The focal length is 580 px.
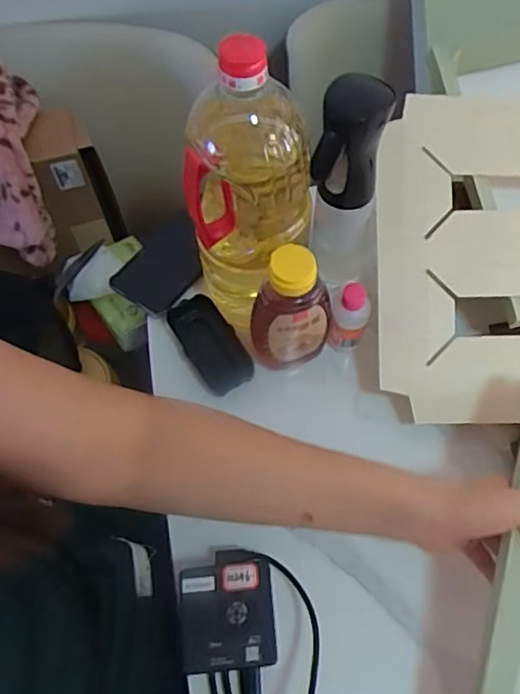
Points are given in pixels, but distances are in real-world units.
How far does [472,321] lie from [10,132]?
0.55 metres

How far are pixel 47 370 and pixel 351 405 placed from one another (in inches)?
12.17

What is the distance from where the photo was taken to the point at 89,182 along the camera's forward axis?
2.454 feet

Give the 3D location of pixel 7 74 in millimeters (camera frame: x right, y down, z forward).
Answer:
(-307, -333, 726)

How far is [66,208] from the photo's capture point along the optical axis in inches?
30.11

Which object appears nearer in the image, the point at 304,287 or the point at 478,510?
the point at 478,510

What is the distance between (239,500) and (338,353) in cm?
22.6

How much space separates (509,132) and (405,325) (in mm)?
212

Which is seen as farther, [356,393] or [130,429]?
[356,393]

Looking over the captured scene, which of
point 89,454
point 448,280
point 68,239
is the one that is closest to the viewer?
point 89,454

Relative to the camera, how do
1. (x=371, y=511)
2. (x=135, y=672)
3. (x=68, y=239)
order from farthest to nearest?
(x=68, y=239)
(x=135, y=672)
(x=371, y=511)

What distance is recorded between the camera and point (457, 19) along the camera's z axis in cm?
72.1

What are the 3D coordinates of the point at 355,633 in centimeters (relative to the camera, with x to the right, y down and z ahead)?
(8.2, 24.7, 49.6)

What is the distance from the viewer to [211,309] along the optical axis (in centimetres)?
63.6

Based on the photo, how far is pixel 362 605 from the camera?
19.84 inches

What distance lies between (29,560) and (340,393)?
35.5 cm

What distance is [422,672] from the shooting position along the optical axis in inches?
18.65

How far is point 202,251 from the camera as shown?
1.822 feet

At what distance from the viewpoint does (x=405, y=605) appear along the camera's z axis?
49.8 cm

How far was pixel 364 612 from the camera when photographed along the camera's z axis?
1.646 ft

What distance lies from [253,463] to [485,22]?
0.64 meters

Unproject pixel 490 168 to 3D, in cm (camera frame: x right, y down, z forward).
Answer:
(22.4, -17.3, 55.9)

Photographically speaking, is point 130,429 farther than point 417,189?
No
